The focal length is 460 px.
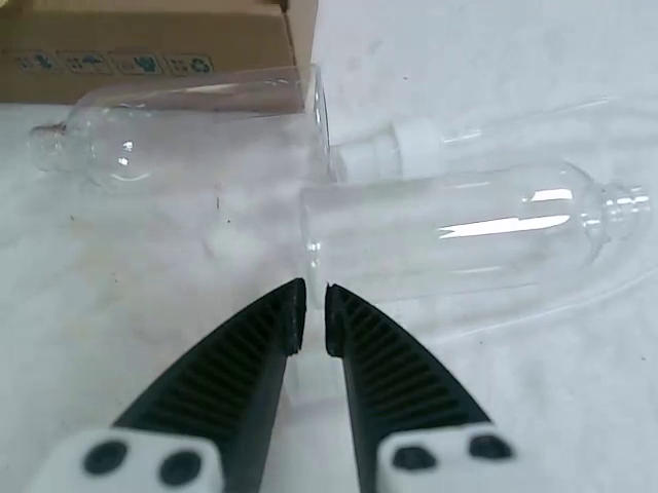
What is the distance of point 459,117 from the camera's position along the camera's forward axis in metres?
0.210

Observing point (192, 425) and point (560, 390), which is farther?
point (560, 390)

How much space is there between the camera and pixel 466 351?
166 mm

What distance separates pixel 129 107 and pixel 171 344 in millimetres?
109

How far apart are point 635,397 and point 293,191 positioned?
14.7cm

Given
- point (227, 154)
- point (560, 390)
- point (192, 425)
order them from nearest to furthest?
1. point (192, 425)
2. point (560, 390)
3. point (227, 154)

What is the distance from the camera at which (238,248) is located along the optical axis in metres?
0.189

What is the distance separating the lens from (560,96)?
212 millimetres

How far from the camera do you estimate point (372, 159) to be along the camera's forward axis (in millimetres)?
195

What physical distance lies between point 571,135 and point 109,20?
0.188 metres

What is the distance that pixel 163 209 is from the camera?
199 millimetres

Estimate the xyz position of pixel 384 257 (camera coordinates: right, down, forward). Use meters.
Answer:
(0.018, 0.004, 0.175)

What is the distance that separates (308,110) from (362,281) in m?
0.085

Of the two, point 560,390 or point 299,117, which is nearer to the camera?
point 560,390

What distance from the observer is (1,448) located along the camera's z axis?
16.0cm

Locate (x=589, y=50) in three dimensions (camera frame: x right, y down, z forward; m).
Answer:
(0.121, -0.094, 0.223)

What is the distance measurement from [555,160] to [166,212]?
16.6 centimetres

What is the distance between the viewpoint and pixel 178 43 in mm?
170

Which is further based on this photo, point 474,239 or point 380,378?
point 474,239

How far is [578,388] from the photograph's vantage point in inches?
6.22

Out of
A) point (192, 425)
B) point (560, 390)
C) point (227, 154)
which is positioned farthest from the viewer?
point (227, 154)

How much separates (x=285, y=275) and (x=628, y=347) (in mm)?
126

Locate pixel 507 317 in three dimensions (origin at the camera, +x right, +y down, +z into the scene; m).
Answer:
(0.062, 0.026, 0.170)
